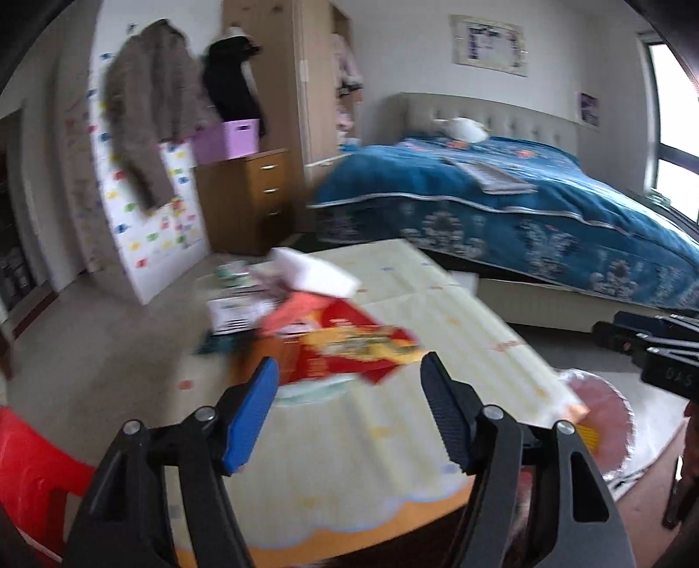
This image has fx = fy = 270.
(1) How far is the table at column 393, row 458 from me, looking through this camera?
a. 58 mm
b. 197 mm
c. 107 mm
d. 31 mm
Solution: b
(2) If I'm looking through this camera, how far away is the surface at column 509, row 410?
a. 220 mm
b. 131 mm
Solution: a
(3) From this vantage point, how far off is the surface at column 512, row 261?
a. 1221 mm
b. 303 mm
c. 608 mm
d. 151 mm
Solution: c
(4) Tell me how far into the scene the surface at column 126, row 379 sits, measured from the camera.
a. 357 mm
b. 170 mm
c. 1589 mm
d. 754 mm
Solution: d
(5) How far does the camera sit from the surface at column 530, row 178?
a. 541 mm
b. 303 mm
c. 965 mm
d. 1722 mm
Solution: a
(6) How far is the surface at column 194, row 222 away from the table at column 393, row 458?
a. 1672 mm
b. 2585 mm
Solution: a
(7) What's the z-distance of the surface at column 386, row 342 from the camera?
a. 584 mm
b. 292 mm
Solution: b
